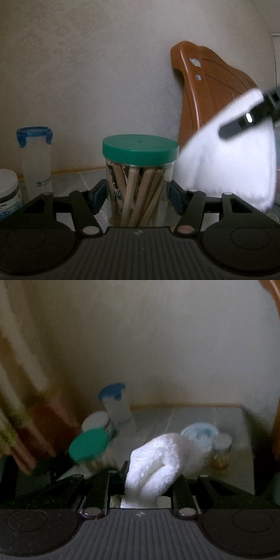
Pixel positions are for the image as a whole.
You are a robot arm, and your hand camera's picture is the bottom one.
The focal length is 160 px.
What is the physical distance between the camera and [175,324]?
0.418 metres

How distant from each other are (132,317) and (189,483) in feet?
1.723

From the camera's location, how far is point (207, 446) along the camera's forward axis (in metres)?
0.335

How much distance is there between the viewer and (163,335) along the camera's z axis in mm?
454

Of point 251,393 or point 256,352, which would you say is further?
point 251,393

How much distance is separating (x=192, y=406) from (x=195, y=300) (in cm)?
36.9

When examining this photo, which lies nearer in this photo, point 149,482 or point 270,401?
point 149,482

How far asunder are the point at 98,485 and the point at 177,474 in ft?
0.139

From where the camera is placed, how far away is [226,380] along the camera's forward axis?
0.458m

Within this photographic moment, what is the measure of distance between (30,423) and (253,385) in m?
0.785

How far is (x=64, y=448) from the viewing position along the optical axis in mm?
622

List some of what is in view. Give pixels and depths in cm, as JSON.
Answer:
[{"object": "white cloth", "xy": [156, 463], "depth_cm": 8.8}]

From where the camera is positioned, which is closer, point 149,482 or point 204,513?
point 204,513

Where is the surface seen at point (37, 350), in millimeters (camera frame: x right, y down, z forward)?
(-377, -258, 463)

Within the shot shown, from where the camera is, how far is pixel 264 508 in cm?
4.4

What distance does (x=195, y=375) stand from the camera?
49.7cm

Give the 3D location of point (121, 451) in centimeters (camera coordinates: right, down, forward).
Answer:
(-5.6, 9.4, 47.9)

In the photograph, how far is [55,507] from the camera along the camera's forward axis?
0.052 m
